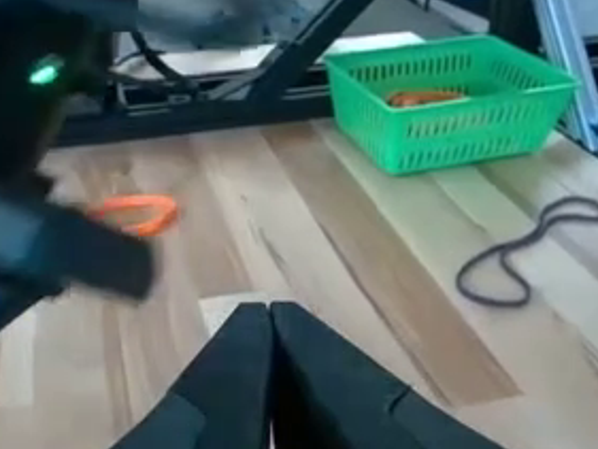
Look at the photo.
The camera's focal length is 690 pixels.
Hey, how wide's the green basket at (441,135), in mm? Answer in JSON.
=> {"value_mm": 165}
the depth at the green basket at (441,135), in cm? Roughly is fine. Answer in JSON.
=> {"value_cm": 47}
